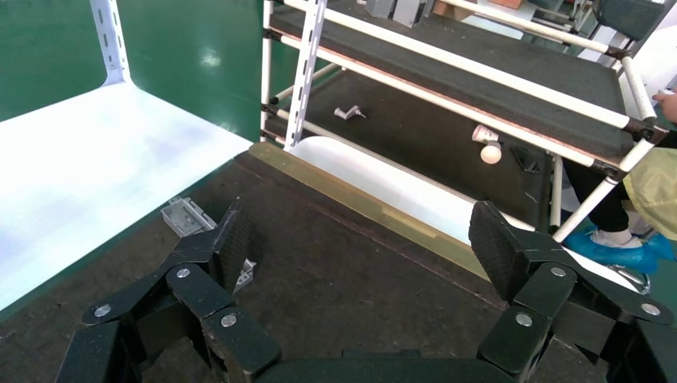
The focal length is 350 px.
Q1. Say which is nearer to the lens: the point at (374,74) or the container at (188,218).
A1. The container at (188,218)

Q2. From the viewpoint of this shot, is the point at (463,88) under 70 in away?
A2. Yep

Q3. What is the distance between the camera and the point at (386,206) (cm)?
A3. 47.5 cm

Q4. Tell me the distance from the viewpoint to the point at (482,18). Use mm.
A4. 1473 mm

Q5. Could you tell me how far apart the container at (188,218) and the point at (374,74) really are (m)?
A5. 0.748 m

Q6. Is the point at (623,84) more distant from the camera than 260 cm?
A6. Nope

